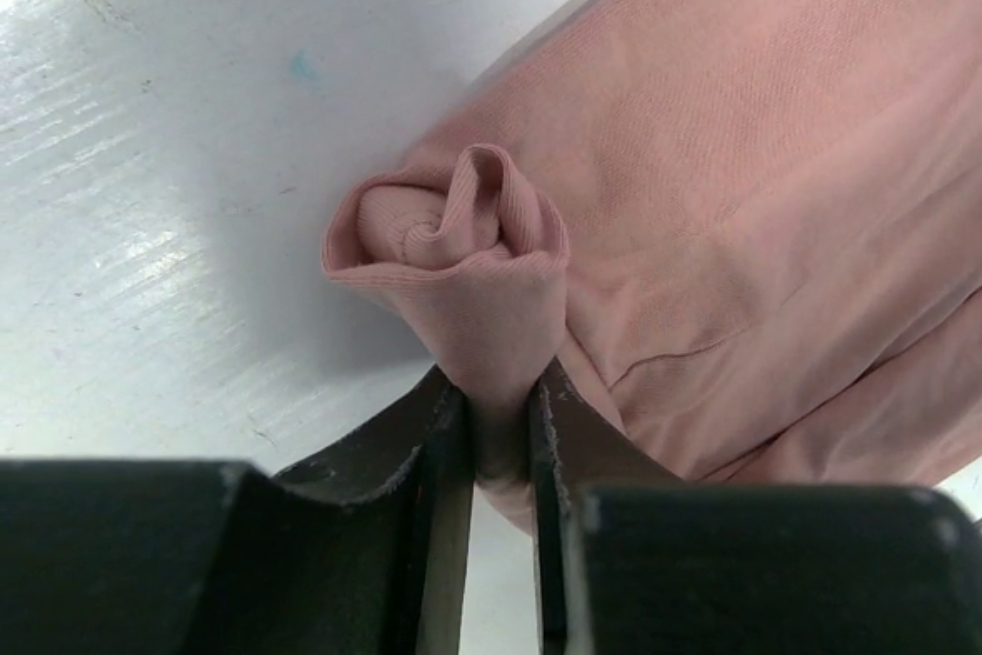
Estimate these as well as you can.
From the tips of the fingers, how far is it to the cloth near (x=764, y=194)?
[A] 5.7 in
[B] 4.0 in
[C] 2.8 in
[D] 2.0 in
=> C
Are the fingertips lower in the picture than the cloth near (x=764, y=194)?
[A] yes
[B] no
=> A
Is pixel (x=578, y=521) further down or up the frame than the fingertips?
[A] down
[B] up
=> A
